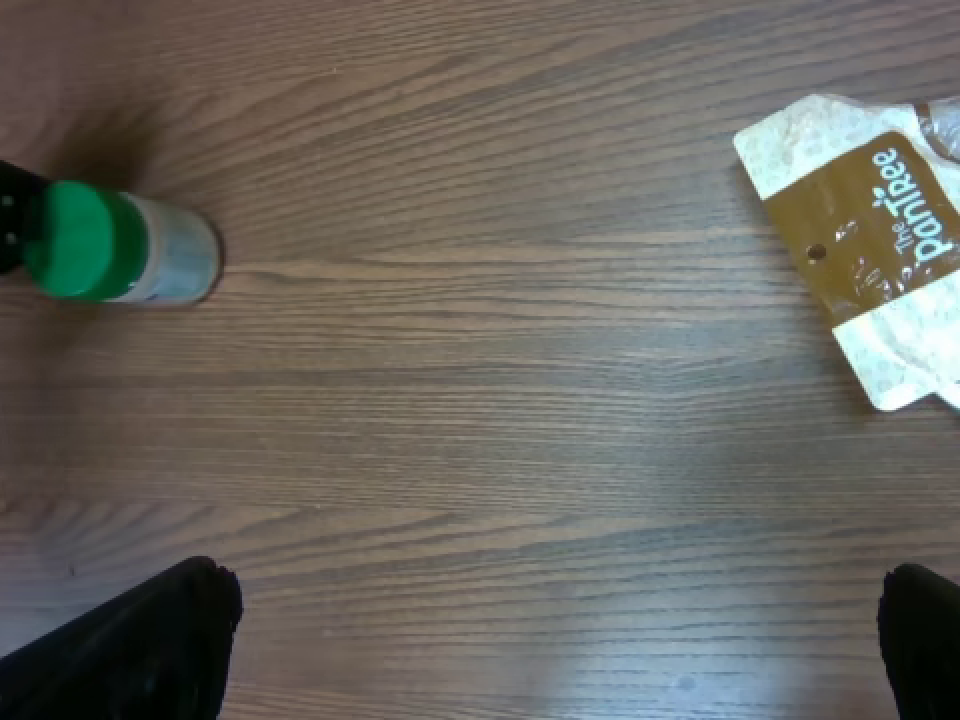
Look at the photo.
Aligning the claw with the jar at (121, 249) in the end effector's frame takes 10.5 inches to the left and 1.1 inches down.
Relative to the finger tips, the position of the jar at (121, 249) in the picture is higher.
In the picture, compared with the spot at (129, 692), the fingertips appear higher.
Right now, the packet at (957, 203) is 10.1 inches from the gripper tips.
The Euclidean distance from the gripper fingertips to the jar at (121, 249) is 15.7 inches.
